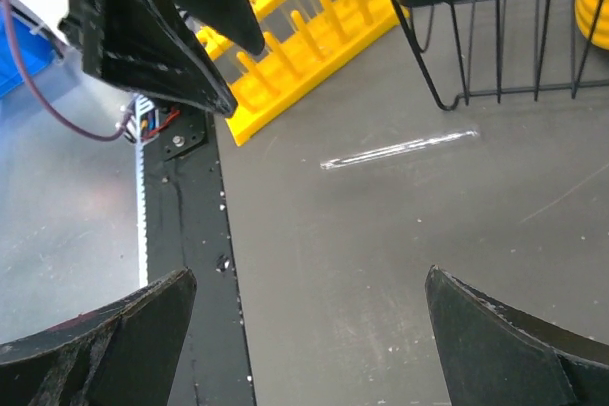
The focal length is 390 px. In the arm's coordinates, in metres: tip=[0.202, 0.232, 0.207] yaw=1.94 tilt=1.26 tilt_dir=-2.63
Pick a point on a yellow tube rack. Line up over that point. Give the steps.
Yellow tube rack: at (298, 62)
Going straight down, the gripper lands at: (407, 329)
Gap right in the image ≈ -0.096 m
Gap up in the image ≈ 0.295 m
Image right, in the arm's axes = (cos(yaw), sin(yaw)) = (cos(1.94), sin(1.94)) = (-0.361, 0.933)
Image up, in the arm's axes = (-sin(yaw), cos(yaw)) = (-0.933, -0.361)
Move = gap right × image right + gap up × image up = -0.096 × (-0.361, 0.933) + 0.295 × (-0.933, -0.361) = (-0.241, -0.196) m
Target = tip + move = (0.202, 0.232) + (-0.241, -0.196) = (-0.039, 0.036) m
Distance to move = √((-0.241)² + (-0.196)²) = 0.311 m
Lined up before the move (within 0.02 m)? 0.311 ≥ 0.02, so no
